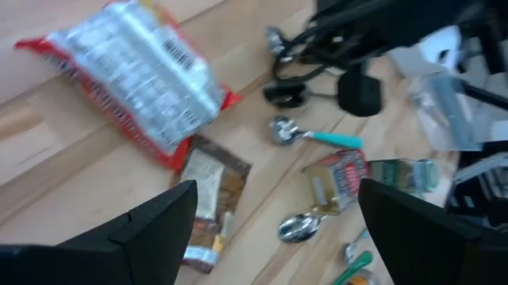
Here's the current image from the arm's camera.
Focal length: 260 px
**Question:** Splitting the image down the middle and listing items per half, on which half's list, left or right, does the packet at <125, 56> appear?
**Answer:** left

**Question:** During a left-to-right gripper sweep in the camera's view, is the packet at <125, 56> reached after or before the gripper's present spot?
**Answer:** before

